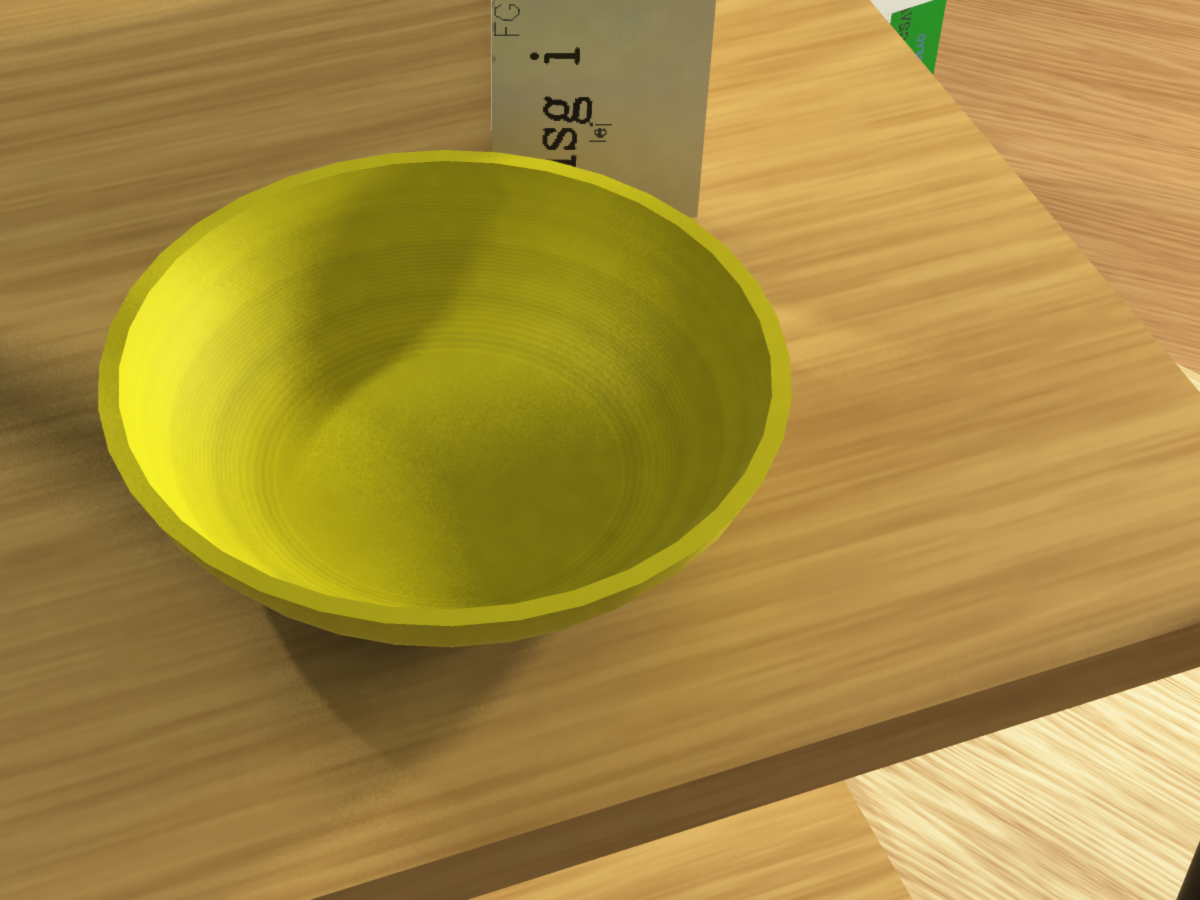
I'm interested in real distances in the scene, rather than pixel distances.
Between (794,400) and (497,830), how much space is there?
0.10m

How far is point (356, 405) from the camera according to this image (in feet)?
1.18

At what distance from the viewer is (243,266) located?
35.8 cm

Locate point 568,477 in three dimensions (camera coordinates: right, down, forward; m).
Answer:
(-0.005, 0.004, 0.349)

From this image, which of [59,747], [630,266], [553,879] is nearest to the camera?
[59,747]

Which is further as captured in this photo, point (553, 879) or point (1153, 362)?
point (553, 879)

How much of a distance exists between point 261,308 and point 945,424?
11.5cm

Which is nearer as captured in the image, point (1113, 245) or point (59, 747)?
point (59, 747)

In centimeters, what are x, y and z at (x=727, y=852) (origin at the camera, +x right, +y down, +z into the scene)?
(3.3, 10.3, 56.2)

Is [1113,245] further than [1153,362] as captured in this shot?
Yes

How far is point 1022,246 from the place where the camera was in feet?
1.31

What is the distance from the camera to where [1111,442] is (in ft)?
1.20

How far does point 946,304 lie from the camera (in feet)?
1.27

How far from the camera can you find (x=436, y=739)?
0.32m

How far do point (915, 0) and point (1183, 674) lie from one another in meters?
0.22

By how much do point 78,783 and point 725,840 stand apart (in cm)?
28.2

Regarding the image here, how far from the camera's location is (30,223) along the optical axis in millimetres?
394

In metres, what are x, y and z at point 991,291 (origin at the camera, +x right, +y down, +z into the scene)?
(0.070, -0.028, 0.390)

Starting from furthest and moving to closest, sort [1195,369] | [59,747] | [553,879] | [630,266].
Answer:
[1195,369] → [553,879] → [630,266] → [59,747]

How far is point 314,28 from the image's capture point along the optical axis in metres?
0.44

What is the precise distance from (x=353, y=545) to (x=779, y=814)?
0.857ft

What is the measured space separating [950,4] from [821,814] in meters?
0.41

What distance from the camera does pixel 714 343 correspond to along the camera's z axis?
1.153 feet
